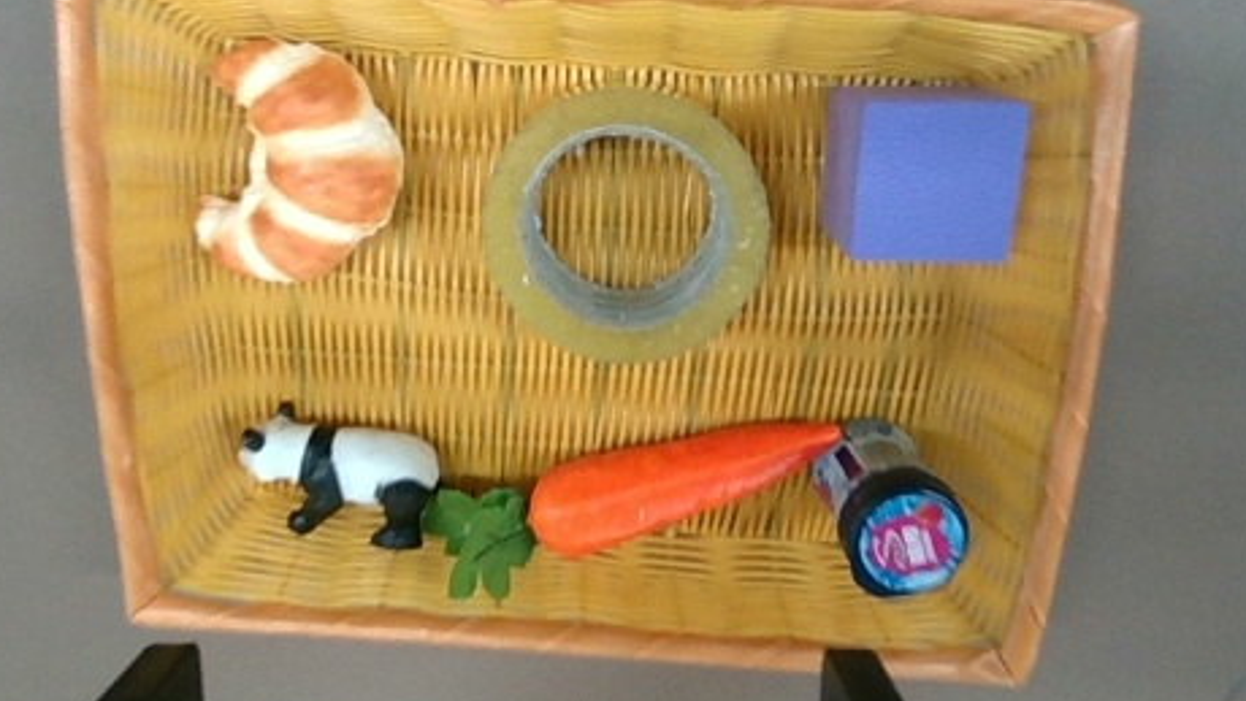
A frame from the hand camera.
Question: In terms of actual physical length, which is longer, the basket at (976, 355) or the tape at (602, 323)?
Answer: basket

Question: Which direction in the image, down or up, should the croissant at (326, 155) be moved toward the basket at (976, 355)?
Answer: down

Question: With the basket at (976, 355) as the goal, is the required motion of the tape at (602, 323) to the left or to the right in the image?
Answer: right

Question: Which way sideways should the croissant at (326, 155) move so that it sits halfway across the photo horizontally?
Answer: right

